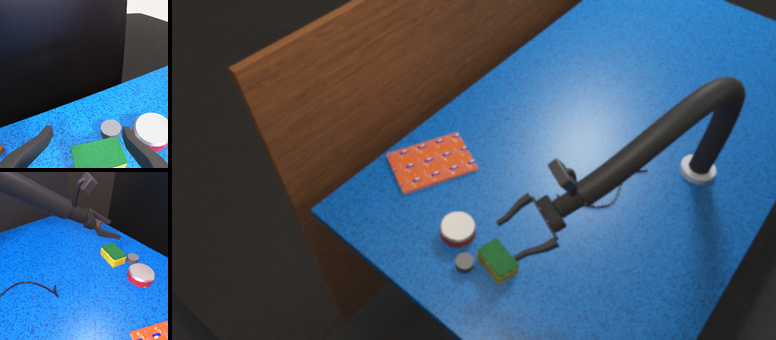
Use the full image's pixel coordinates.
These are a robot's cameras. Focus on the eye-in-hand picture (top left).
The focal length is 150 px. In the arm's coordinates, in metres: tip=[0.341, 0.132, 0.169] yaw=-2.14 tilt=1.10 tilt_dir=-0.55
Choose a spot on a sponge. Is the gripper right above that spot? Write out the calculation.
Sponge: at (99, 154)
Spot straight below the gripper: (91, 159)
Gap right in the image ≈ 0.014 m
Gap up in the image ≈ 0.008 m
Image right, in the arm's axes = (cos(yaw), sin(yaw)) = (cos(-2.14), sin(-2.14)) = (-0.539, -0.842)
Image up, in the arm's axes = (-sin(yaw), cos(yaw)) = (0.842, -0.539)
Move = gap right × image right + gap up × image up = 0.014 × (-0.539, -0.842) + 0.008 × (0.842, -0.539) = (-0.001, -0.016) m
Target = tip + move = (0.341, 0.132) + (-0.001, -0.016) = (0.340, 0.116) m
Length of the move = √((-0.001)² + (-0.016)²) = 0.016 m
Lined up (within 0.02 m)? 0.016 < 0.02, so yes
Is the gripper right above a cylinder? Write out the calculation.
Cylinder: at (110, 128)
Spot straight below the gripper: (91, 159)
Gap right in the image ≈ 0.038 m
Gap up in the image ≈ 0.073 m
Image right, in the arm's axes = (cos(yaw), sin(yaw)) = (cos(-2.14), sin(-2.14)) = (-0.539, -0.842)
Image up, in the arm's axes = (-sin(yaw), cos(yaw)) = (0.842, -0.539)
Move = gap right × image right + gap up × image up = 0.038 × (-0.539, -0.842) + 0.073 × (0.842, -0.539) = (0.041, -0.071) m
Target = tip + move = (0.341, 0.132) + (0.041, -0.071) = (0.382, 0.061) m
Length of the move = √(0.041² + (-0.071)²) = 0.082 m
Lined up (within 0.02 m)? 0.082 ≥ 0.02, so no
